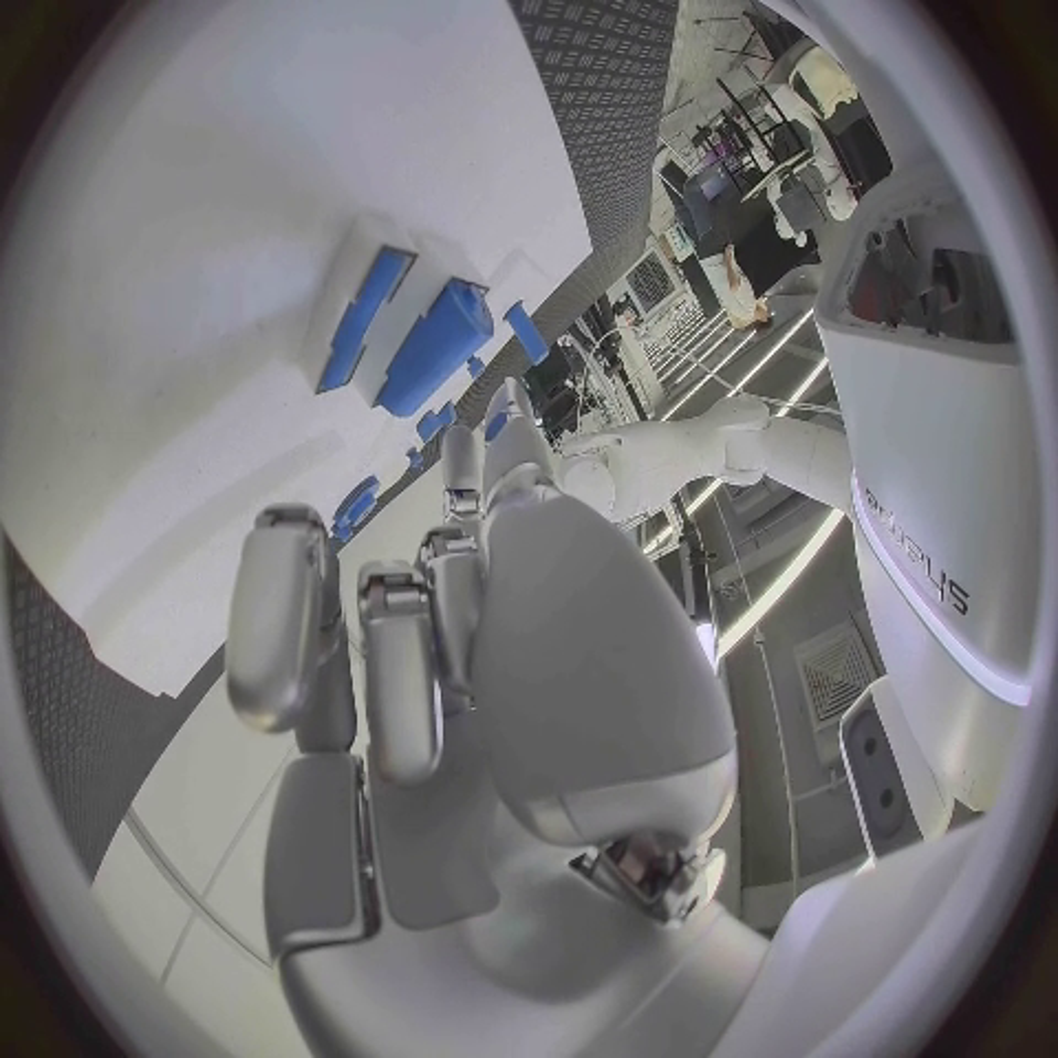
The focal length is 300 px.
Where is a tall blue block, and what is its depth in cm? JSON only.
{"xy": [430, 344], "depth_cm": 11.5}
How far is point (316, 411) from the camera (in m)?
0.12
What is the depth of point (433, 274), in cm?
9.4
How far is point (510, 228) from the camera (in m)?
0.13
